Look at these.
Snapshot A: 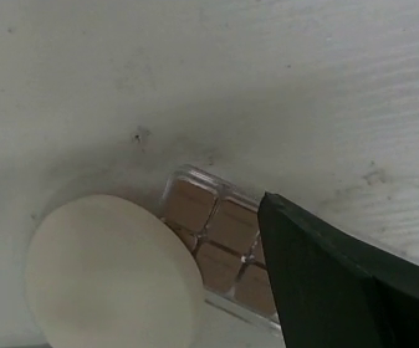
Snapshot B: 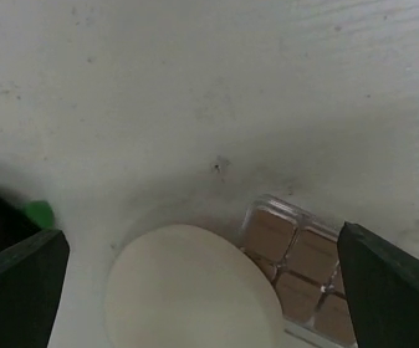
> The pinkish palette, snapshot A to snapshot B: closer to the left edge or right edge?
right edge
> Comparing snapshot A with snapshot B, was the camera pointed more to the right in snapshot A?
yes
